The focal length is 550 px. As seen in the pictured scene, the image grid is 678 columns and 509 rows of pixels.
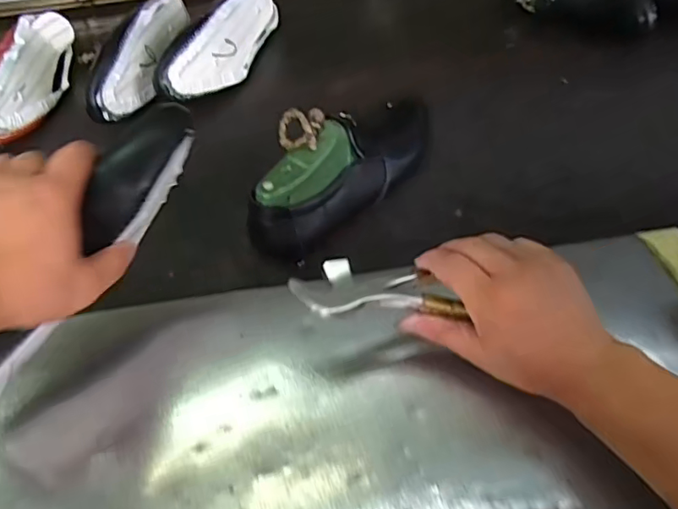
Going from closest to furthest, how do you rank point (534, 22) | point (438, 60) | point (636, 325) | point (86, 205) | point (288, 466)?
point (86, 205) < point (288, 466) < point (636, 325) < point (438, 60) < point (534, 22)

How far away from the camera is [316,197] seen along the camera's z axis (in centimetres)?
51.9

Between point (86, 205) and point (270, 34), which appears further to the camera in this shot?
point (270, 34)

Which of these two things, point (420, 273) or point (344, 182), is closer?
point (420, 273)

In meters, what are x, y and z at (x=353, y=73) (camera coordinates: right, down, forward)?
(0.020, -0.259, 0.792)

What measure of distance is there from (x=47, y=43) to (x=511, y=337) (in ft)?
2.444

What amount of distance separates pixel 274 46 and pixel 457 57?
26.9 cm

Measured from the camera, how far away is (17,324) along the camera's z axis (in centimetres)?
28.0

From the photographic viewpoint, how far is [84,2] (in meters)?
0.927

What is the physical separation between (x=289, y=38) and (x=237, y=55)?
0.383ft

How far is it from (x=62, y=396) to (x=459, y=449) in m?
0.307

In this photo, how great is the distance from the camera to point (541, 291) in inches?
14.41

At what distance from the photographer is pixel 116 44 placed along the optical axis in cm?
67.7

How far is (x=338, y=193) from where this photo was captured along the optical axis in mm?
538

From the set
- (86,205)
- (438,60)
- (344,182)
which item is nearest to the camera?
(86,205)

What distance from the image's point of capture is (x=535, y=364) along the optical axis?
36.6 centimetres

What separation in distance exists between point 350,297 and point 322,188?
6.34 inches

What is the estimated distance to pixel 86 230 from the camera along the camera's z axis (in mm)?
339

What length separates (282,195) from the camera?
1.633 feet

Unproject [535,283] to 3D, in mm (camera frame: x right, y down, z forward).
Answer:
(127, 19, 367)

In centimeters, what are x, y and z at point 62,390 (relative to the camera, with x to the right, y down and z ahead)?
(-22.4, 11.0, 42.3)

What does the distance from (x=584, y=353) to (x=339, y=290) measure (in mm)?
160

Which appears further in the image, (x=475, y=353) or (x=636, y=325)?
(x=636, y=325)
